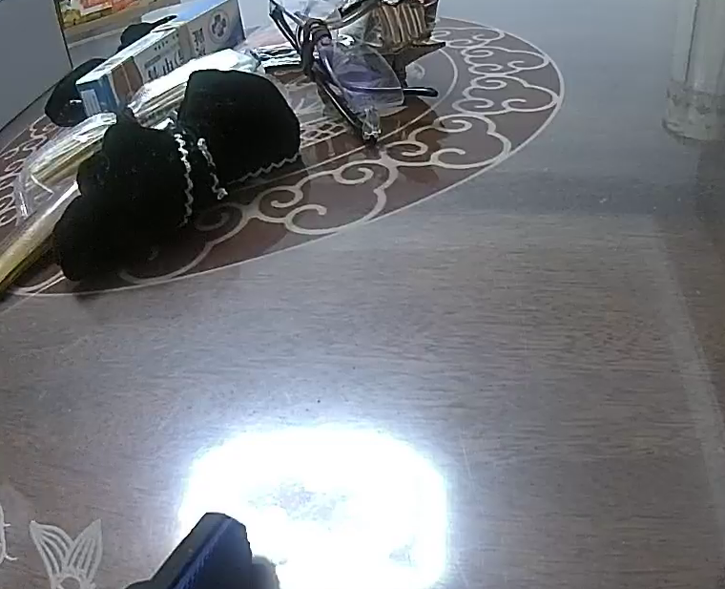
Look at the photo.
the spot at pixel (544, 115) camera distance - 25.9 cm
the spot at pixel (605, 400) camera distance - 13.6 cm
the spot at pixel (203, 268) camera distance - 20.2 cm
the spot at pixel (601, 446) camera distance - 12.7 cm
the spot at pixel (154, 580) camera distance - 8.8 cm
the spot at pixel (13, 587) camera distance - 12.0 cm
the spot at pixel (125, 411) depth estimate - 15.8 cm
